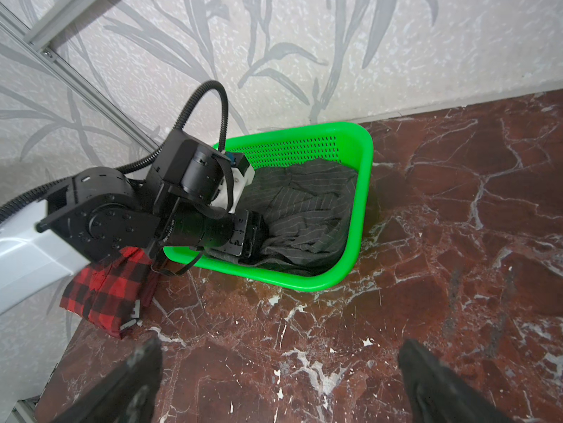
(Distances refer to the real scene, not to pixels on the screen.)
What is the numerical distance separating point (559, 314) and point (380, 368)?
19.8cm

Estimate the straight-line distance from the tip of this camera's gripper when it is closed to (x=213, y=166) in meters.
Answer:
0.209

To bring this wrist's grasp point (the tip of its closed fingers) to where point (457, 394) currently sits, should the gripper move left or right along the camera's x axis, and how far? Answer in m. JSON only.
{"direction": "right", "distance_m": 0.050}

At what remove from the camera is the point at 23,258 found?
7.38 inches

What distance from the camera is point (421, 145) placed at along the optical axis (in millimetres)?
429

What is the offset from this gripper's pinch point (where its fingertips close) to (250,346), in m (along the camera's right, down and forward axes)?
(-0.049, 0.156, 0.294)

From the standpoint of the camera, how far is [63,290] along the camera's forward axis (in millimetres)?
643

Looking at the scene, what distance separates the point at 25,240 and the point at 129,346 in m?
0.417

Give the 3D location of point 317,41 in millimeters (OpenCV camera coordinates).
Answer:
(67, -293, 442)

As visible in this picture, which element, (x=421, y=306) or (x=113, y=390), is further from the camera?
(x=421, y=306)

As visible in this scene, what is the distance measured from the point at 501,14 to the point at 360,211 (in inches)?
13.59

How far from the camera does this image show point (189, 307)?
47.9 cm

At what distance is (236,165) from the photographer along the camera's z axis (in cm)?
36.7

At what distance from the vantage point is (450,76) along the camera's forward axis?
17.07 inches

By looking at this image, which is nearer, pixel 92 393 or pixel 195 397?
pixel 92 393

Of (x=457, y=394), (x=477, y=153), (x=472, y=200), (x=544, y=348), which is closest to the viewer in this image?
(x=457, y=394)

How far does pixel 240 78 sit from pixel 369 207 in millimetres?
393

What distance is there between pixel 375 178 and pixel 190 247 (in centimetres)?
33.5

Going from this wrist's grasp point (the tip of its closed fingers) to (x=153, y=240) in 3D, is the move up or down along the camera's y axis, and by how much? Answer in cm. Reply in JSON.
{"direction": "up", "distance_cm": 2.2}

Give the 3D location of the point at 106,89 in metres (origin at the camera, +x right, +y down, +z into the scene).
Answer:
(-0.502, -0.327, 0.675)

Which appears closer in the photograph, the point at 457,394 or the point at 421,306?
the point at 457,394

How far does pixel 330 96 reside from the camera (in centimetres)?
52.6

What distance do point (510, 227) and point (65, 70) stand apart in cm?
100.2

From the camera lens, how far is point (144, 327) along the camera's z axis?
1.662 feet

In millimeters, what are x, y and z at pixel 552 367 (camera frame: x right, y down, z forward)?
(278, 148, 246)

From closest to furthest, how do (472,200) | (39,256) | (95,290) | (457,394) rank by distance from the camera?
1. (457,394)
2. (39,256)
3. (472,200)
4. (95,290)

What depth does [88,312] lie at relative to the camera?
1.706 feet
